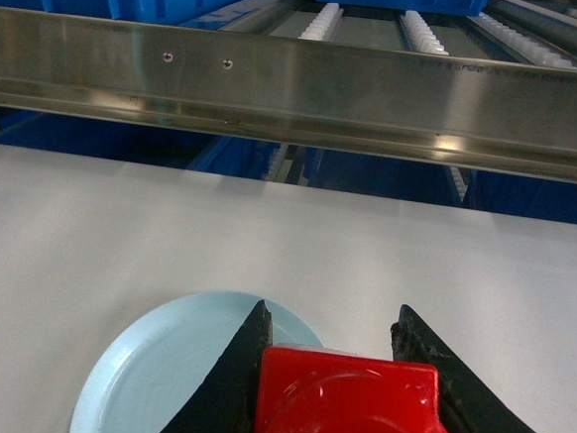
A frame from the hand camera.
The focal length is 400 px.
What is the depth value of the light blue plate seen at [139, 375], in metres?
The camera is 0.299 m from the light blue plate seen at [139, 375].

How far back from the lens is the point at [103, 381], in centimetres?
28.6 cm, roughly.

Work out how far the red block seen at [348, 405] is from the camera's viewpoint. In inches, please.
The red block seen at [348, 405] sits about 2.5 in away.

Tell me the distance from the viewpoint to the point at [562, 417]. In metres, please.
It's about 0.289 m away.

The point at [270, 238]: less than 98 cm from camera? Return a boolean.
true

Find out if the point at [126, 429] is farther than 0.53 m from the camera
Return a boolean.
false

